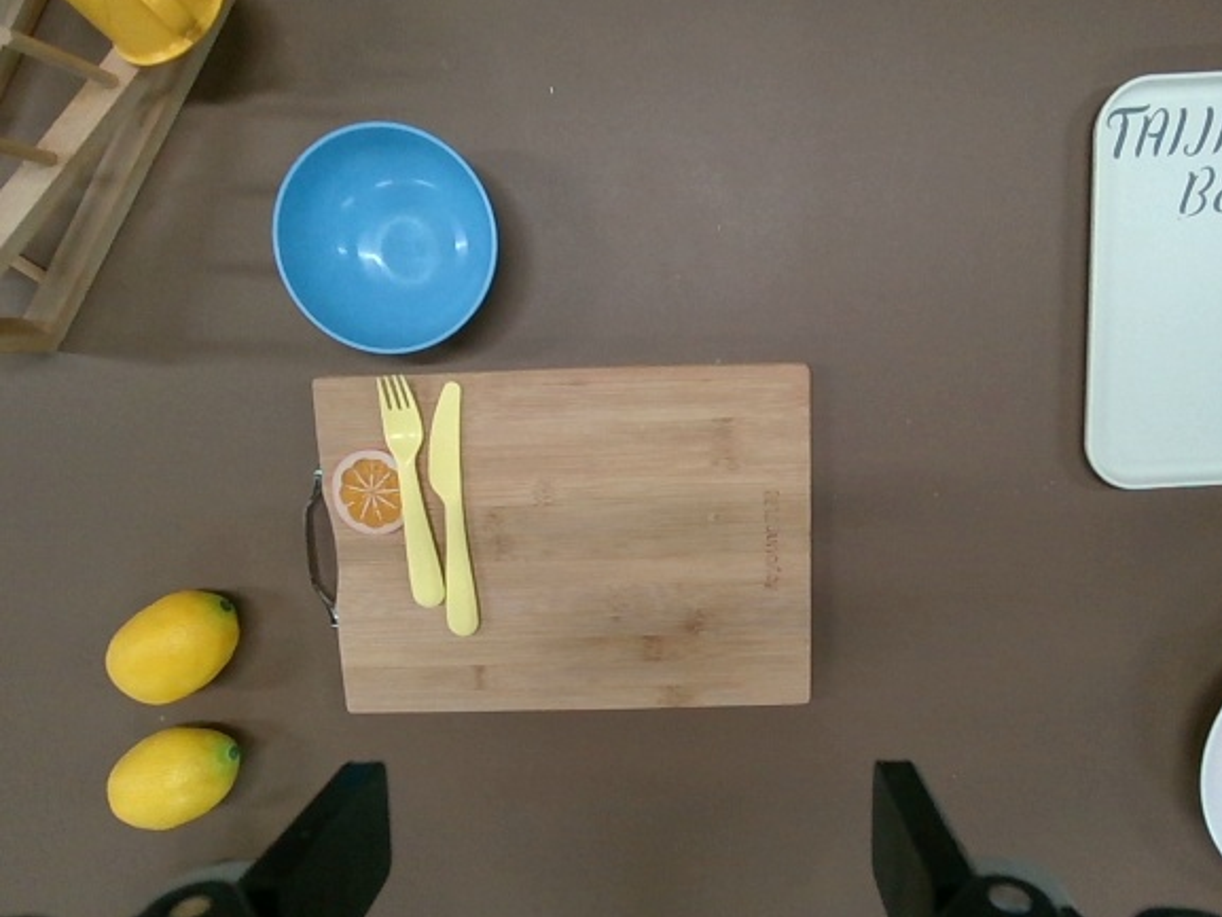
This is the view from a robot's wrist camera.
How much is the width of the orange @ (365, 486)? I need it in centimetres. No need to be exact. around 4 centimeters
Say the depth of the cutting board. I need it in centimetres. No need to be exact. around 56 centimeters
